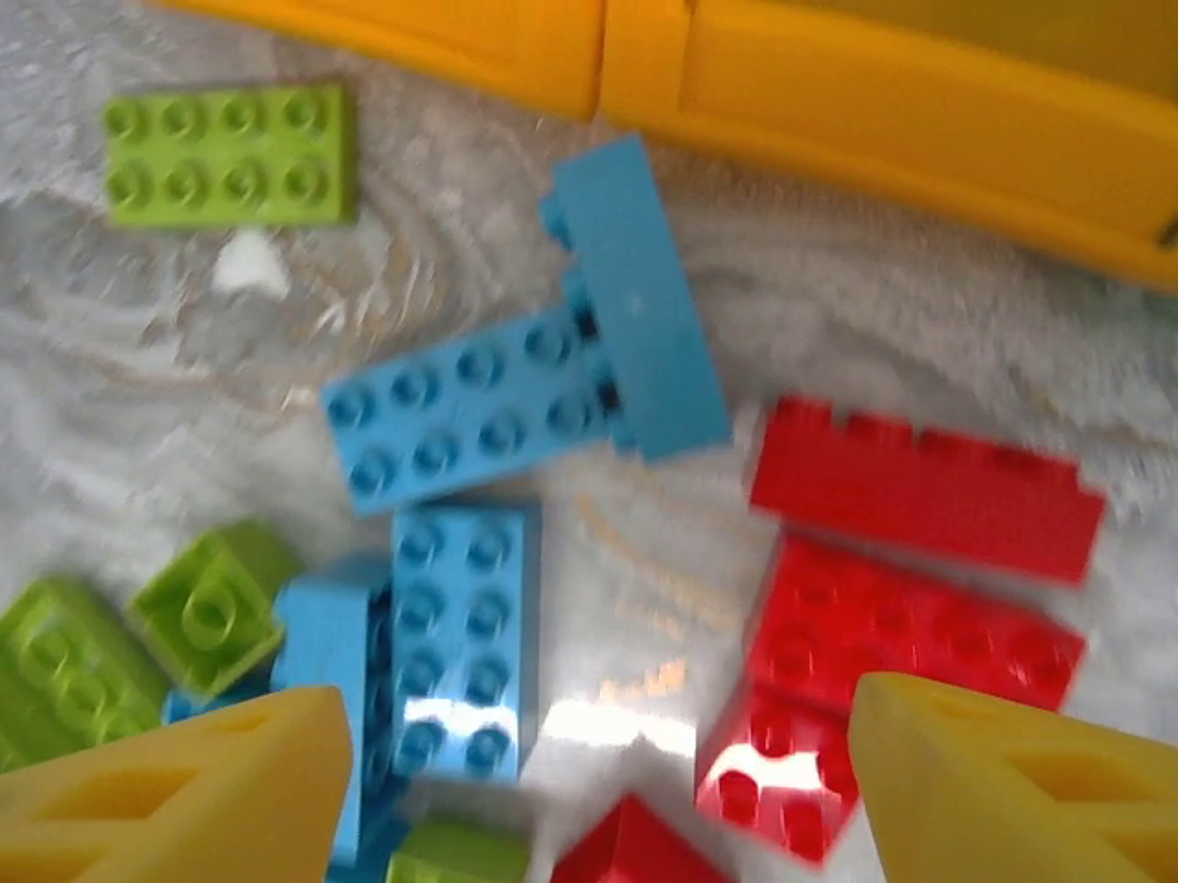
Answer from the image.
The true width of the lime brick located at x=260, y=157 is 3.1 cm.
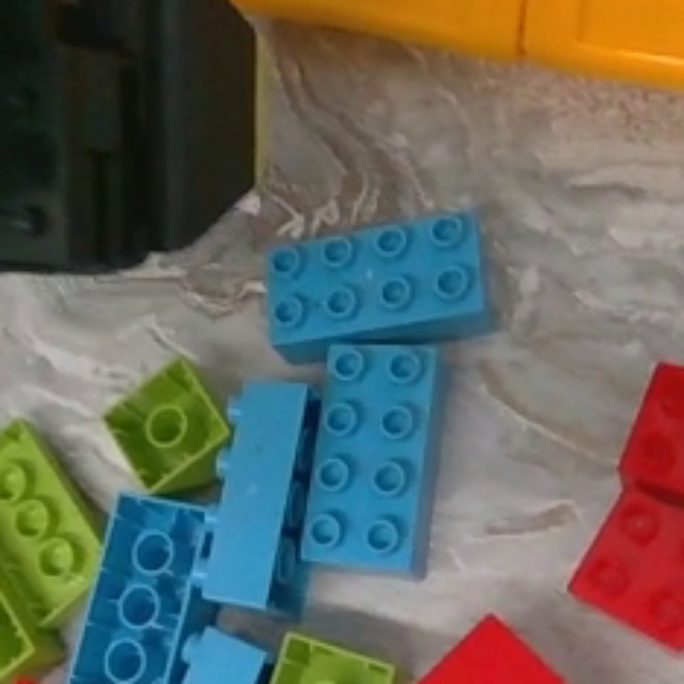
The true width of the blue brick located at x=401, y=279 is 3.4 cm.
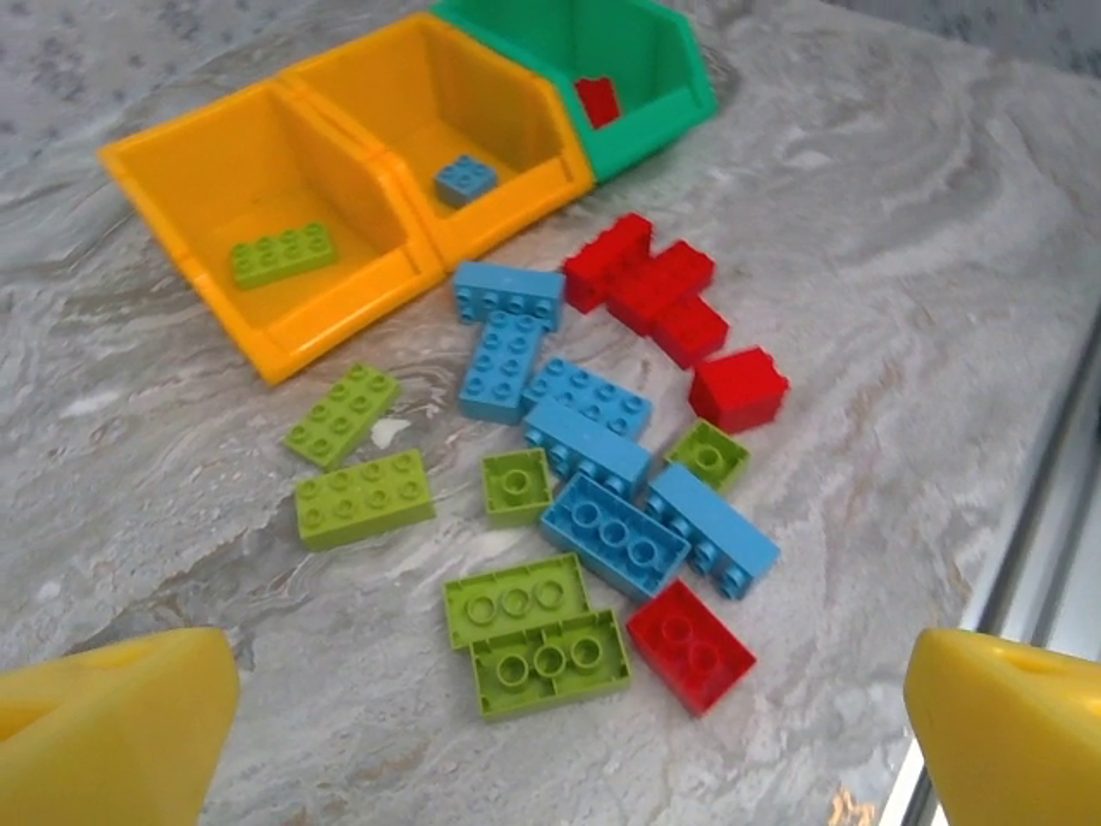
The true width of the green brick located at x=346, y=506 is 3.5 cm.
